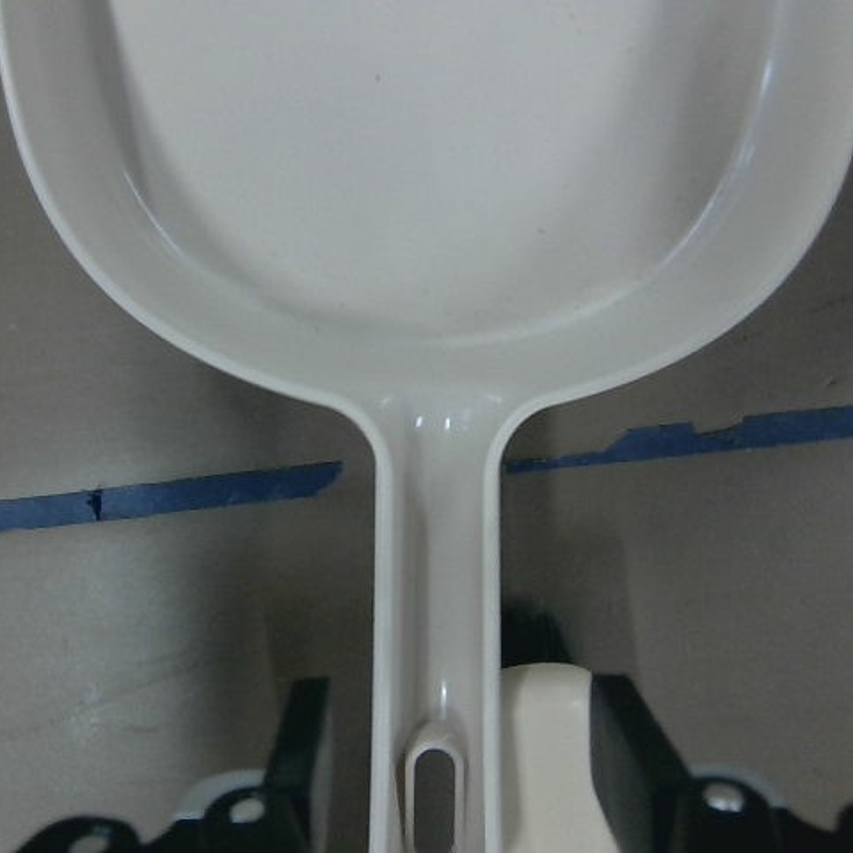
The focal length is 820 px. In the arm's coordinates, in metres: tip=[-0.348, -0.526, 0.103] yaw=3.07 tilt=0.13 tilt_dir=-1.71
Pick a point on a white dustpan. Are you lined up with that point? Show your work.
White dustpan: pixel (434, 221)
Spot straight below the gripper: (448, 681)
Error right in the image ≈ 0.002 m
Error up in the image ≈ 0.119 m
Image right, in the arm's axes = (cos(yaw), sin(yaw)) = (cos(3.07), sin(3.07)) = (-0.997, 0.072)
Image up, in the arm's axes = (-sin(yaw), cos(yaw)) = (-0.072, -0.997)
Move = error right * image right + error up * image up = 0.002 * (-0.997, 0.072) + 0.119 * (-0.072, -0.997) = (-0.011, -0.118) m
New position = tip + move = (-0.348, -0.526) + (-0.011, -0.118) = (-0.359, -0.644) m
Distance to move = sqrt((-0.011)^2 + (-0.118)^2) = 0.119 m
Lined up (within 0.02 m)? 0.119 >= 0.02, so no
